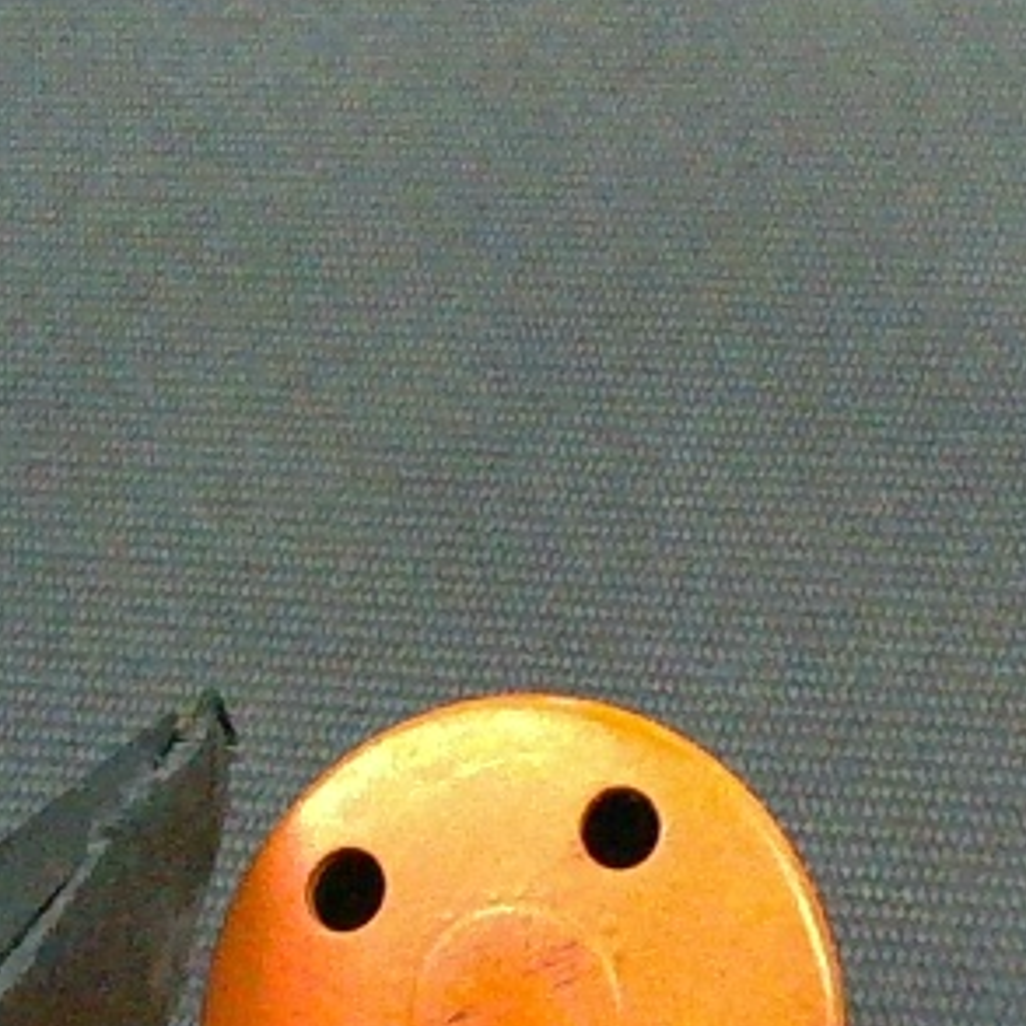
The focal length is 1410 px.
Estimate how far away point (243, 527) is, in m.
0.200
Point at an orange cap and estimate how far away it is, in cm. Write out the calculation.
Location: (527, 985)
Edge pixels: (211, 971), (838, 971)
Size in the image = 838 − 211 = 627 px
Real size ≈ 4.2 cm
Depth = focal length × real size / size in the image = 1410 × 4.2 / 627 = 9.4 cm
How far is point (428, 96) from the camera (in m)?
0.239
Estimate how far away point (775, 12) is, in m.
0.245
